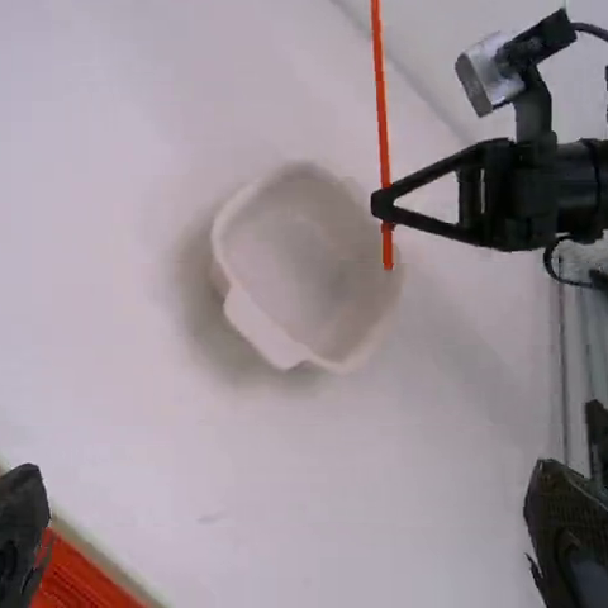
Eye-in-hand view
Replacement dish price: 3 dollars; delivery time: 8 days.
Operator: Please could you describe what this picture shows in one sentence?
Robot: A black robot gripper holds a thin red-orange stick over a pale dish on a white surface, with more dark gripper parts at the lower corners and something bright red at the lower left.
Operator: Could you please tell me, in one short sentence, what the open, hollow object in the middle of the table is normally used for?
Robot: It is normally used for holding food or other items.
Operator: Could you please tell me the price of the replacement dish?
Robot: 3 dollars
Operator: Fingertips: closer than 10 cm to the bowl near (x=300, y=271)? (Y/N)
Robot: N
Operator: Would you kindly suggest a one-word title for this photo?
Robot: Robotics
